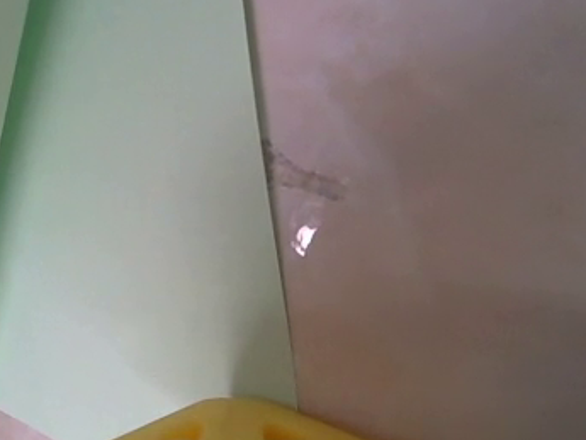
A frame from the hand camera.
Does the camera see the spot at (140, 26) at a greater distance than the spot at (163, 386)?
no
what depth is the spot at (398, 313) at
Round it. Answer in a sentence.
Relative to the camera, the spot at (398, 313) sits at a depth of 7cm.
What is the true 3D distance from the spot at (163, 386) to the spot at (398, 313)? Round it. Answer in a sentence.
The actual distance between the spot at (163, 386) and the spot at (398, 313) is close to 5cm.
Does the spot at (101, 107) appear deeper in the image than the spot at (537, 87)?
yes
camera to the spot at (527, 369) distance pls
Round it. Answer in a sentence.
The distance between the camera and the spot at (527, 369) comes out to 7cm.
